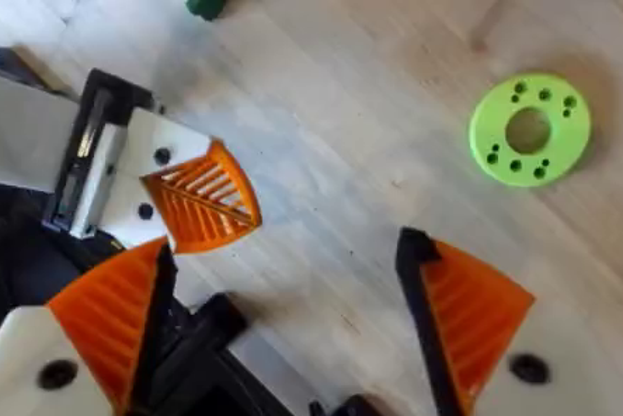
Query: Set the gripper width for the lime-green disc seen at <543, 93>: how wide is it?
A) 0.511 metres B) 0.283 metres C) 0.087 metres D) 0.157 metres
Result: C
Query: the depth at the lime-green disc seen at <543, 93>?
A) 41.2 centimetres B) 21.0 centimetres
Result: A
